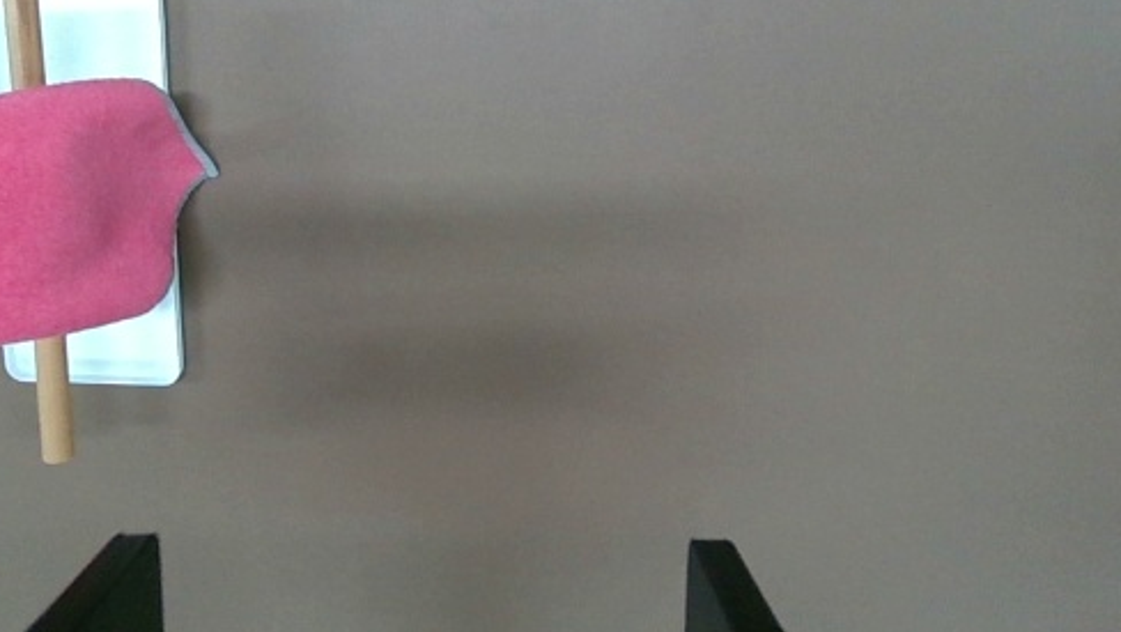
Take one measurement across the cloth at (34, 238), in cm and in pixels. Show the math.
Physical size ~ 11.2 cm
Edges: (18, 93), (46, 335)
Size in the image = sqrt((46 - 18)**2 + (335 - 93)**2) = 244 px
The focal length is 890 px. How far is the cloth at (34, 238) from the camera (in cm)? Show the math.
Distance = focal length * physical size / size in the image = 890 * 11.2 / 244 = 40.9 cm
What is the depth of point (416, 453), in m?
0.554
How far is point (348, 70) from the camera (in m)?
0.500
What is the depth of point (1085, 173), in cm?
51.2
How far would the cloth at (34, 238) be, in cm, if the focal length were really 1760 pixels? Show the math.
Distance = focal length * physical size / size in the image = 1760 * 11.2 / 244 = 80.8 cm
